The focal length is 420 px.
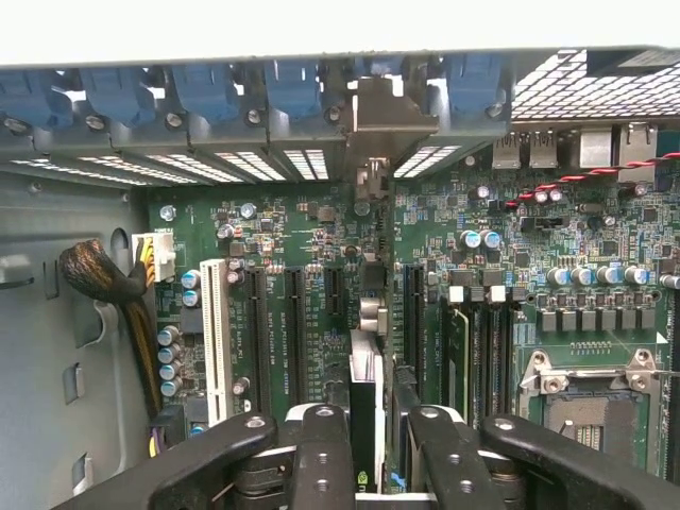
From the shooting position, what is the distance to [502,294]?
20.1 centimetres

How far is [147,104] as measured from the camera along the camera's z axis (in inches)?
3.93

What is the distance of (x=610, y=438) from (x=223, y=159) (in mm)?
242

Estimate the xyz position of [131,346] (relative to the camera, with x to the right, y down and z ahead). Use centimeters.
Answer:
(-10.5, 4.4, 21.0)

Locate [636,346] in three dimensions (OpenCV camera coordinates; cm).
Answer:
(16.0, 4.6, 22.2)

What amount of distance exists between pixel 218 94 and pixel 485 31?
0.061m

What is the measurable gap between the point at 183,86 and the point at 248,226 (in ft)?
0.410

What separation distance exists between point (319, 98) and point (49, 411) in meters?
0.146

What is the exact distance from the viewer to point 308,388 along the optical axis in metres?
0.224

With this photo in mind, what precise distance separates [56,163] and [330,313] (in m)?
0.135

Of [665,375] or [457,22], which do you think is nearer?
[457,22]

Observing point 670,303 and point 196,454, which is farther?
point 670,303

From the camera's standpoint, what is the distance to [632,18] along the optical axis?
0.210 ft

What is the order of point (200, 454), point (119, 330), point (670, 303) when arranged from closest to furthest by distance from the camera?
point (200, 454)
point (119, 330)
point (670, 303)

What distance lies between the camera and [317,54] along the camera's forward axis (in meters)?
0.065

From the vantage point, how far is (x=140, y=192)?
214mm

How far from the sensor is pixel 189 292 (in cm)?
21.3

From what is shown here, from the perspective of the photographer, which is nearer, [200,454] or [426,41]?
[426,41]

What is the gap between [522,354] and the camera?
22.2 cm

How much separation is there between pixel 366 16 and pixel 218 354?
182 mm

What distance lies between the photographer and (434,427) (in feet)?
0.337

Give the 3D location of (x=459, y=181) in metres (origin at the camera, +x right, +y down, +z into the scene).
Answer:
(0.062, -0.041, 0.214)

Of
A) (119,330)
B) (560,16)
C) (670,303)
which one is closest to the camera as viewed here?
(560,16)
